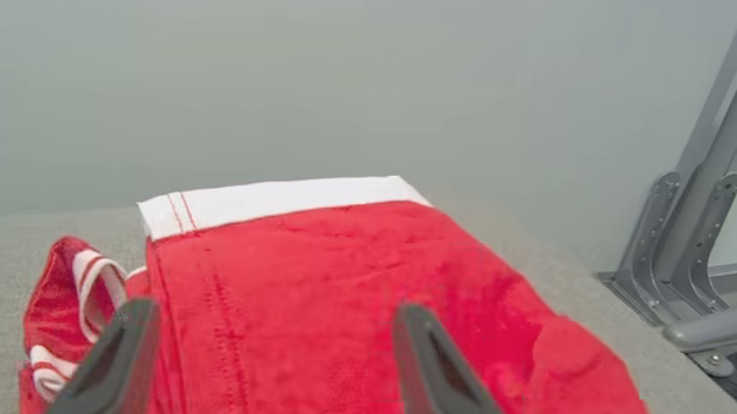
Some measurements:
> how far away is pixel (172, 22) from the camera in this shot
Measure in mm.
591 mm.
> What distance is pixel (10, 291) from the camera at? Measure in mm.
274 mm.
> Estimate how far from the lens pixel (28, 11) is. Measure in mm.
543 mm.
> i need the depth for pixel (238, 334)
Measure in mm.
172 mm.
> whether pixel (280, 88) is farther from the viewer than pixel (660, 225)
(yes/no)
No.
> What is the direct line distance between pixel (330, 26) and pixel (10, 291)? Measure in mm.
454 mm.
